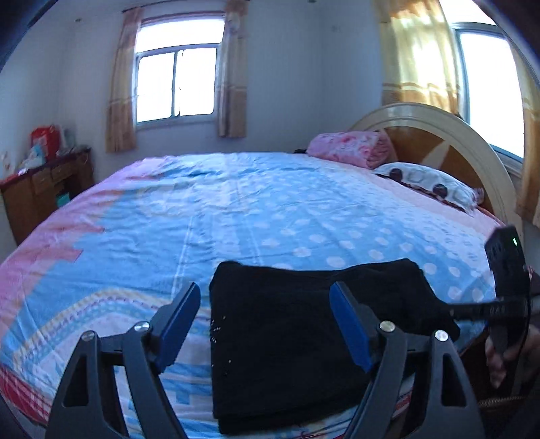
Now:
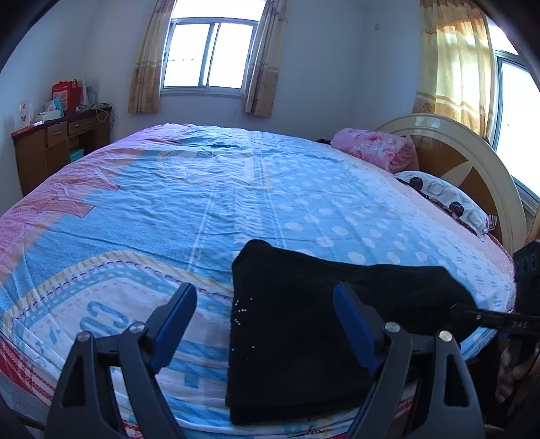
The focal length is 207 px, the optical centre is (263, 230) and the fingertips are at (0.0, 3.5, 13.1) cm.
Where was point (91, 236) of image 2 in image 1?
[83, 279]
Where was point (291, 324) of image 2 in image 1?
[266, 335]
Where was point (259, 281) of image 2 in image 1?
[233, 300]
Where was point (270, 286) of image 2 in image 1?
[244, 303]
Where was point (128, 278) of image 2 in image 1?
[118, 312]
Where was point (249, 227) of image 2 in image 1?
[226, 251]
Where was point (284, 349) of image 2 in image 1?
[262, 360]
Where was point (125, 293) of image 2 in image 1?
[117, 326]
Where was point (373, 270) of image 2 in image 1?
[349, 272]
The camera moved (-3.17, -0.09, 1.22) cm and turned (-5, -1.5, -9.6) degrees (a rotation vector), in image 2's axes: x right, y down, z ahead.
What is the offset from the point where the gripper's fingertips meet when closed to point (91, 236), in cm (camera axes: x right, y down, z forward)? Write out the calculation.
In image 1: (83, 279)
Lens distortion: too large to triangulate
Estimated depth ~ 21.7 cm
Right of the camera ~ -24.2 cm
Down from the camera ~ 0.8 cm
From the fingertips = (right, down, depth) - fingertips = (-24.2, 0.8, 21.7) - (0.0, 3.5, 13.1) = (-24.2, -2.7, 8.6) cm
Between the fingers? no
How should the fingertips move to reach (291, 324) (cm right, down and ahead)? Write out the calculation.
In image 1: (266, 335)
Lens distortion: too large to triangulate
Estimated depth ~ 17.0 cm
Right of the camera ~ 2.4 cm
Down from the camera ~ 8.3 cm
From the fingertips = (right, down, depth) - fingertips = (2.4, 8.3, 17.0) - (0.0, 3.5, 13.1) = (2.4, 4.8, 3.9) cm
Between the fingers? no
